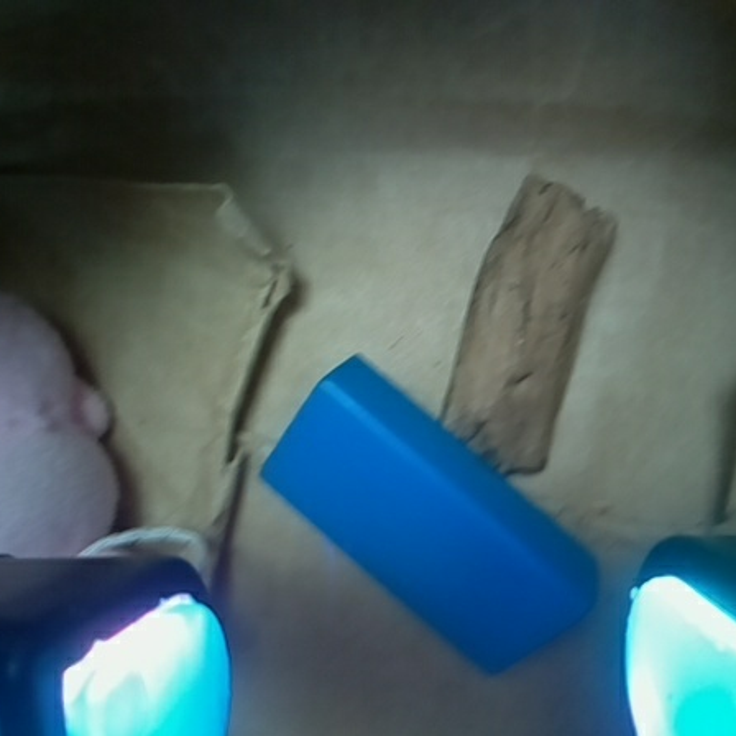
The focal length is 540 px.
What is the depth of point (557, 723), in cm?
10.9
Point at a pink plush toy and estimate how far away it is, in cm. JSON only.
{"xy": [4, 469], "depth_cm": 9.6}
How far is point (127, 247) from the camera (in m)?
0.122
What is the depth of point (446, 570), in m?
0.097
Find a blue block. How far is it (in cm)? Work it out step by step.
Location: (365, 464)
Opposite edges: (301, 409), (560, 632)
Size in pixels = √((560 - 301)² + (632 - 409)²) = 342 px
Physical size ≈ 6.0 cm
Depth = focal length · physical size / size in pixels = 540 · 6.0 / 342 = 9.5 cm
